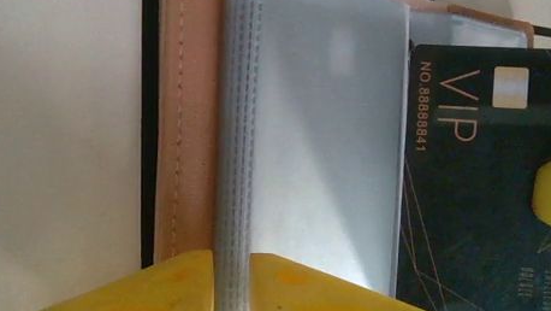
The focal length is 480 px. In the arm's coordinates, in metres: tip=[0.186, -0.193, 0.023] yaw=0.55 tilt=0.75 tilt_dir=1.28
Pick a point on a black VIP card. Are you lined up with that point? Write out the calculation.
Black VIP card: pixel (493, 113)
Where the gripper would land if lowered vertically: (215, 268)
Error right in the picture ≈ 0.076 m
Error up in the picture ≈ 0.031 m
Picture right, in the arm's axes = (cos(yaw), sin(yaw)) = (cos(0.55), sin(0.55)) = (0.853, 0.523)
Picture up, in the arm's axes = (-sin(yaw), cos(yaw)) = (-0.523, 0.853)
Move = error right × picture right + error up × picture up = 0.076 × (0.853, 0.523) + 0.031 × (-0.523, 0.853) = (0.049, 0.066) m
Target = tip + move = (0.186, -0.193) + (0.049, 0.066) = (0.235, -0.127) m
Length of the move = √(0.049² + 0.066²) = 0.082 m
Lined up (within 0.02 m)? 0.082 ≥ 0.02, so no
